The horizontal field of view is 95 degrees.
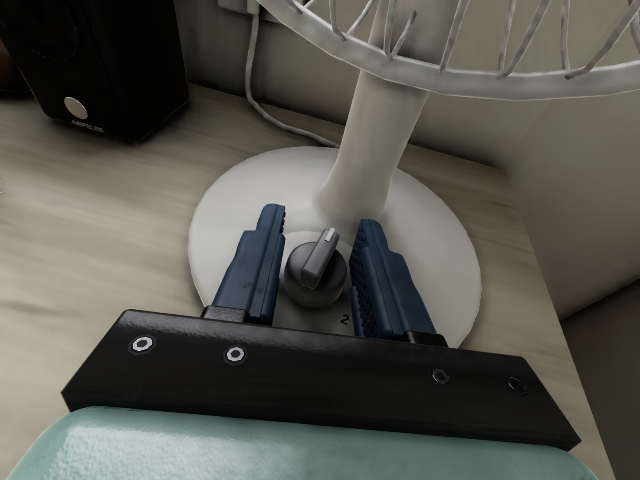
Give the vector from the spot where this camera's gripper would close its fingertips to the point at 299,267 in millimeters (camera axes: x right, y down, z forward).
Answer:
(-9, 16, -13)

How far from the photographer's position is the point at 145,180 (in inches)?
9.05

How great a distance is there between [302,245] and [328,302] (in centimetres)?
3.1

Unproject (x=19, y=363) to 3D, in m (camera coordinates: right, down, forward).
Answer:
(-0.144, 0.059, 0.140)

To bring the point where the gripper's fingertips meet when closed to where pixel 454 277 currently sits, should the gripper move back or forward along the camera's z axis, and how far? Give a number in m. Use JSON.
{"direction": "forward", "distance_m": 0.040}

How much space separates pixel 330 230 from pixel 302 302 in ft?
0.123

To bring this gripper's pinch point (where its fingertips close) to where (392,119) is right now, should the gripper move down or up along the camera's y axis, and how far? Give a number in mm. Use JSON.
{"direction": "up", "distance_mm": 52}

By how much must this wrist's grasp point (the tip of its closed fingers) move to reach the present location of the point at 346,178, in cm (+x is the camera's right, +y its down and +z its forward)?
(1.5, -3.2, 0.9)

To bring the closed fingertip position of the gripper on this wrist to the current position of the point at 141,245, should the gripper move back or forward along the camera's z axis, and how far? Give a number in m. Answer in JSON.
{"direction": "forward", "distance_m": 0.039}

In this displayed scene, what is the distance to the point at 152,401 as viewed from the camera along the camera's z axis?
0.048m

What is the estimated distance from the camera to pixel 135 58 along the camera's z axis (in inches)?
8.74

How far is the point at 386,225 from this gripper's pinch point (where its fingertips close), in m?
0.056

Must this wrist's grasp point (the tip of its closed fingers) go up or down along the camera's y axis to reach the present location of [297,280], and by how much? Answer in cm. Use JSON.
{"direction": "down", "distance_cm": 2.1}

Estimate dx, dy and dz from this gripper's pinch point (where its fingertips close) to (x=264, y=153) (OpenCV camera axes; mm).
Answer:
(-48, -72, 100)

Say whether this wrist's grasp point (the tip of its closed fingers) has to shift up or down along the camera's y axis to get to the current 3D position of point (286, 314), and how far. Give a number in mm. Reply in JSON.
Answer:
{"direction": "down", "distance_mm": 38}

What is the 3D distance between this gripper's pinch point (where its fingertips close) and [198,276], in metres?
0.075

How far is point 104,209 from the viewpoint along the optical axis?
0.674 ft

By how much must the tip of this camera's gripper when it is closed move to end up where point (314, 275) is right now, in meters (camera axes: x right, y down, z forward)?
(-0.002, 0.018, -0.027)

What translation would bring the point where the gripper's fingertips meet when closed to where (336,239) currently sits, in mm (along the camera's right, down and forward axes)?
(9, 2, -12)

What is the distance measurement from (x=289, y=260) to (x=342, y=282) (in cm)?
2.8
